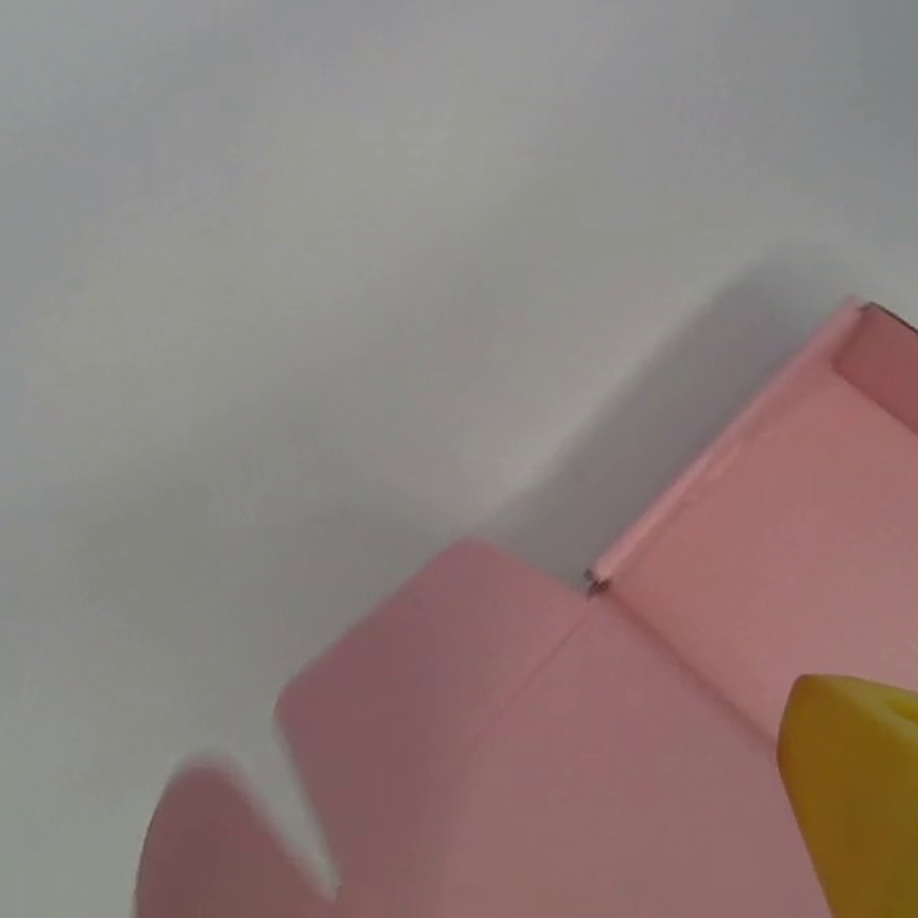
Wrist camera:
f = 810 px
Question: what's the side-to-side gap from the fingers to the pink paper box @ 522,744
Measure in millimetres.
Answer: Something like 50 mm right.

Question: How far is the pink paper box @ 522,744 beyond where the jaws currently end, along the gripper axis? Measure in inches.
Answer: Approximately 4.2 in.

